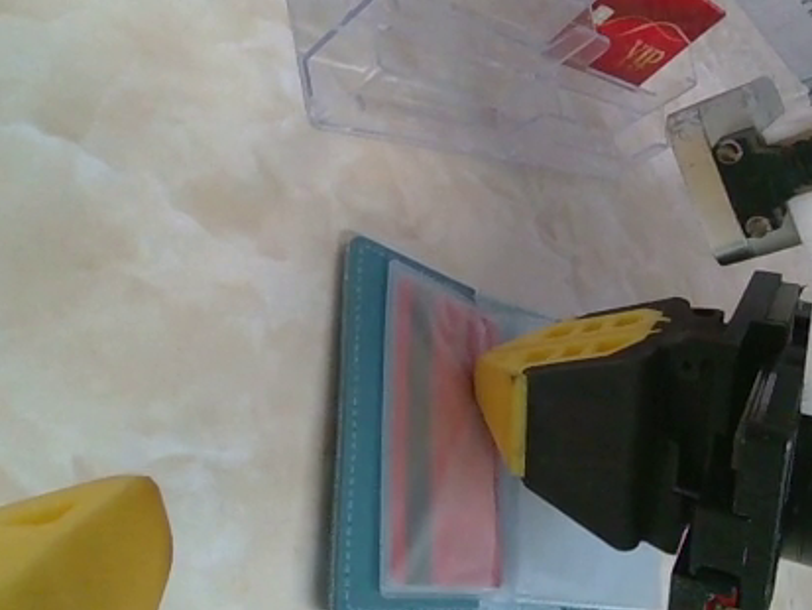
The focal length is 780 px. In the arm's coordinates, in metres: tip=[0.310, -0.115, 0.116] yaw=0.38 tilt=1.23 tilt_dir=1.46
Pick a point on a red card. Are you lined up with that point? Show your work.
Red card: pixel (647, 10)
Spot straight below the gripper: (77, 576)
Gap right in the image ≈ 0.136 m
Gap up in the image ≈ 0.222 m
Image right, in the arm's axes = (cos(yaw), sin(yaw)) = (cos(0.38), sin(0.38)) = (0.929, 0.371)
Image up, in the arm's axes = (-sin(yaw), cos(yaw)) = (-0.371, 0.929)
Move = gap right × image right + gap up × image up = 0.136 × (0.929, 0.371) + 0.222 × (-0.371, 0.929) = (0.044, 0.257) m
Goal = tip + move = (0.310, -0.115) + (0.044, 0.257) = (0.354, 0.142) m
Length of the move = √(0.044² + 0.257²) = 0.261 m
Lined up (within 0.02 m)? 0.261 ≥ 0.02, so no
